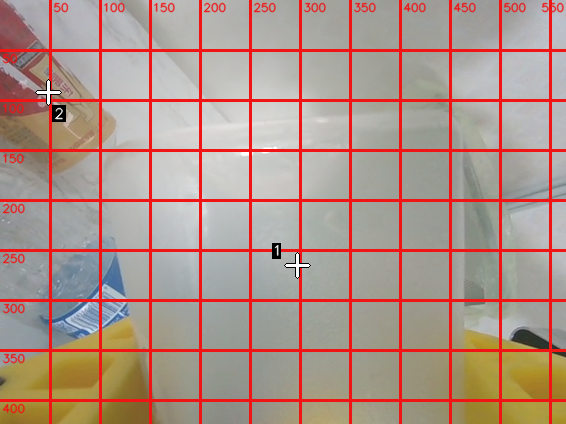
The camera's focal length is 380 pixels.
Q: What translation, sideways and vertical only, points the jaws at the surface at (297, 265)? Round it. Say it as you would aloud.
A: Zero centimetres to the left, four centimetres up
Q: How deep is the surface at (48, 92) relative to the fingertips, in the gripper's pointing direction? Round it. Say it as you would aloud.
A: Sixteen centimetres
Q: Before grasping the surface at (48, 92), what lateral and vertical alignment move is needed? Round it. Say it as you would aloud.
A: Sixteen centimetres to the left, three centimetres up
